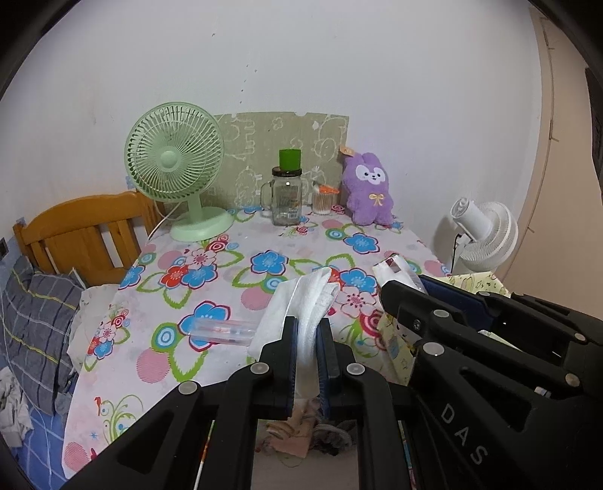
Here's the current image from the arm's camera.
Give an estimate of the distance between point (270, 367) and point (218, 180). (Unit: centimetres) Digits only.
64.3
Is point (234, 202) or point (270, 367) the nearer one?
point (270, 367)
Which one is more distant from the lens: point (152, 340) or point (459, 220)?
point (459, 220)
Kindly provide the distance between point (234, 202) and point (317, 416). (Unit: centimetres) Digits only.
60.9
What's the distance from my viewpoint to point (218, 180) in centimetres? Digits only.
60.8
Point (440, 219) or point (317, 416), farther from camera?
point (440, 219)
